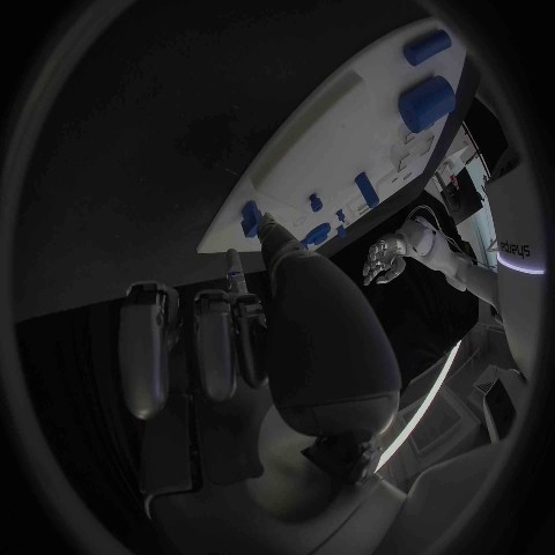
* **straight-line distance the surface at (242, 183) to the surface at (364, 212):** 33 cm
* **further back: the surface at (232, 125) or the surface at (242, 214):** the surface at (242, 214)
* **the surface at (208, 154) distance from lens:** 10 cm
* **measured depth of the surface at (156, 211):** 11 cm
